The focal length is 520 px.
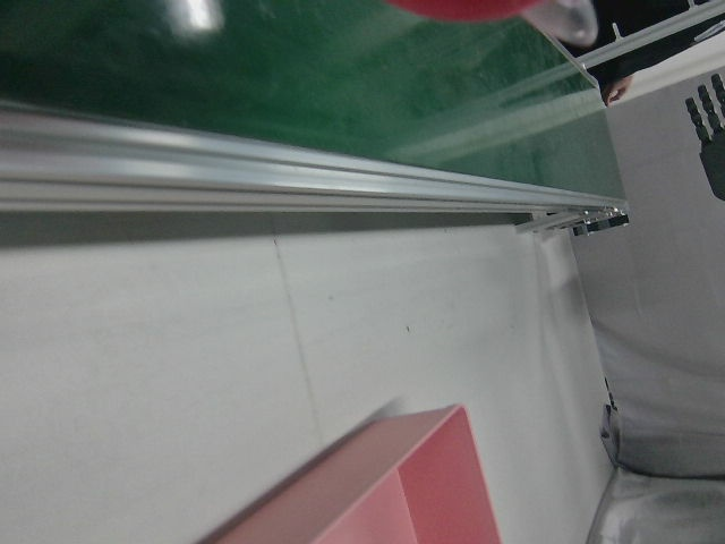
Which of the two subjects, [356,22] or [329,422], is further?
[329,422]

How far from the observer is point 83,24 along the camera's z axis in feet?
0.559

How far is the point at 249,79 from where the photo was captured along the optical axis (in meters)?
0.233

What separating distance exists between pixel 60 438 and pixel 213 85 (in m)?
0.248

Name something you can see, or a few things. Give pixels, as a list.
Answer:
- pink basket (385, 489)

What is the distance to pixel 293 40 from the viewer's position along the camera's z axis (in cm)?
26.7

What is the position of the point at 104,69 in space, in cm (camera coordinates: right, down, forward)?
(-8.7, -6.7, 17.4)

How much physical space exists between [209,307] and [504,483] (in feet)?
2.033

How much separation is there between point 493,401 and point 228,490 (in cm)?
55.5

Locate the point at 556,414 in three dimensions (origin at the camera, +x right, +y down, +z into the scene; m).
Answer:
(0.413, 0.305, 1.121)

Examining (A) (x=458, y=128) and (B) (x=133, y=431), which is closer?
(B) (x=133, y=431)

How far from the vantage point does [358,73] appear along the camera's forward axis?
0.315m

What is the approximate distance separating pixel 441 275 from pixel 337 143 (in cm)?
54.7

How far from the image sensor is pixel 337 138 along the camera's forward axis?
0.917ft

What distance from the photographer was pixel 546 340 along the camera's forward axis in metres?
1.165

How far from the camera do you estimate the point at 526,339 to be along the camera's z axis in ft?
3.485

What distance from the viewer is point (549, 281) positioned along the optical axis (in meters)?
1.281

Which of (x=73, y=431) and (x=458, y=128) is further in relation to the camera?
(x=458, y=128)
